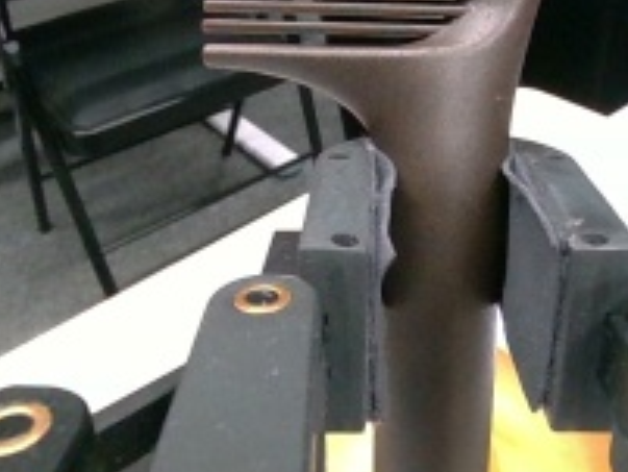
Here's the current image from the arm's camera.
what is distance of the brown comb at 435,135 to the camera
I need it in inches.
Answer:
roughly 3.7 in
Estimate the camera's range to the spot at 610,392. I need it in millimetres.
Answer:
roughly 79 mm
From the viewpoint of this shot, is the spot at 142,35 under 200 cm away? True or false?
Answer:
true
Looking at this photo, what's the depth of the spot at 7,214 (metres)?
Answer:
roughly 1.516 m
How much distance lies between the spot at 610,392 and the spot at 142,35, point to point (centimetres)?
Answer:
roughly 115.5 cm
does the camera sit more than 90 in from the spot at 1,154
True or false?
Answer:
false
